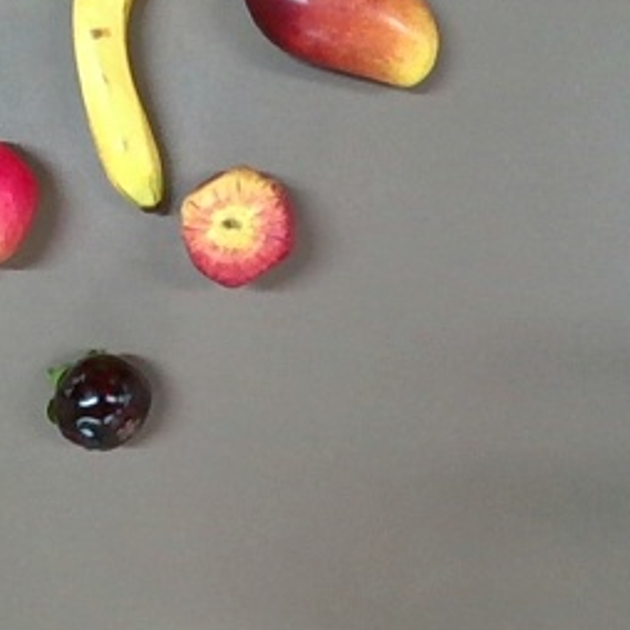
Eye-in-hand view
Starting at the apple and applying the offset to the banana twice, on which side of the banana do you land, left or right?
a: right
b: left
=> b
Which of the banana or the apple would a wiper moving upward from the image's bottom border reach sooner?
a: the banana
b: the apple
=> b
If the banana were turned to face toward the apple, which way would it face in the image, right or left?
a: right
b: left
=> a
